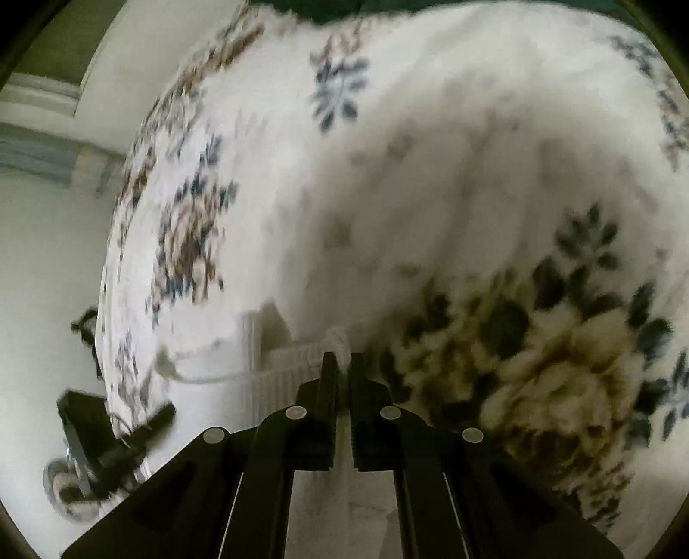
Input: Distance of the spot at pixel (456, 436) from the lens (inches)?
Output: 2.4 in.
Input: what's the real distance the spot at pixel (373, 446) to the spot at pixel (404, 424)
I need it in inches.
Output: 0.4 in.
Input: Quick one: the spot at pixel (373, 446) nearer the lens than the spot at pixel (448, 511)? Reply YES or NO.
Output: NO.
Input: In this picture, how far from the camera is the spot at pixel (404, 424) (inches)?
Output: 2.7 in.
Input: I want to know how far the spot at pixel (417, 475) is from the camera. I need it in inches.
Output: 2.0 in.
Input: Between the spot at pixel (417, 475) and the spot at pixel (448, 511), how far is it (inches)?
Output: 0.5 in.
